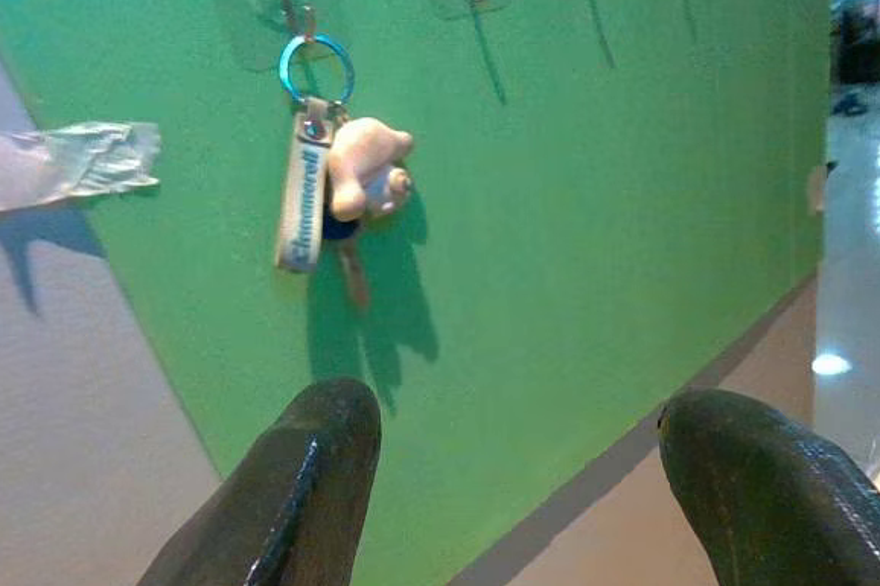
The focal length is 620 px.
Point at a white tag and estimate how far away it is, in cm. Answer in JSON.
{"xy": [300, 224], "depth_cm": 23.5}
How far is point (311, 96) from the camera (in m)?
0.250
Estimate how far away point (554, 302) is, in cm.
37.0
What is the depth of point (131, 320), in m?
0.234
